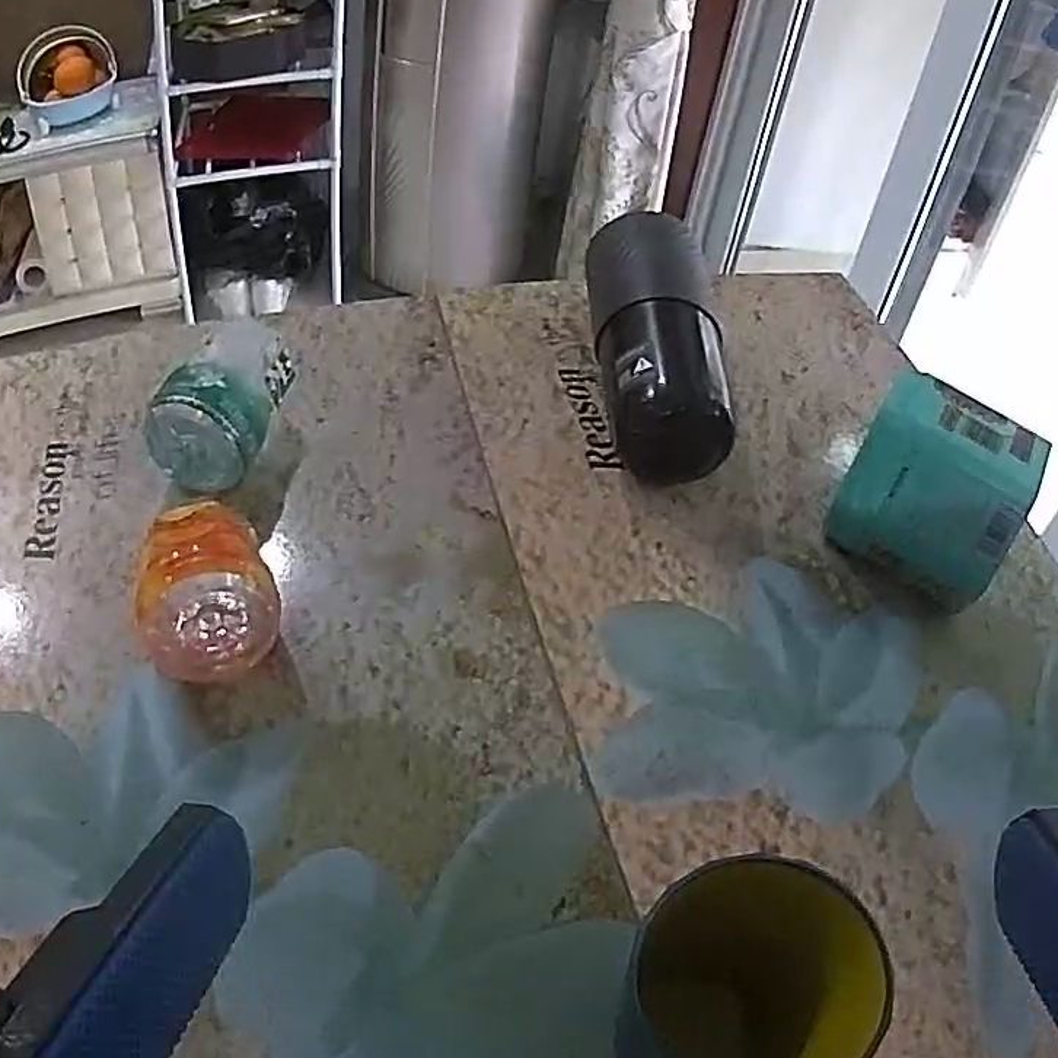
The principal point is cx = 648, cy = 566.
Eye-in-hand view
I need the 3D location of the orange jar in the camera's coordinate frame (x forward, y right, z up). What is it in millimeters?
339, -178, -13
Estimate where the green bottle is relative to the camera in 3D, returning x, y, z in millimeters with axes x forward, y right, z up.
398, -207, 70
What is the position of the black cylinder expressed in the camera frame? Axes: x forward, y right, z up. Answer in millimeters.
471, 11, 112
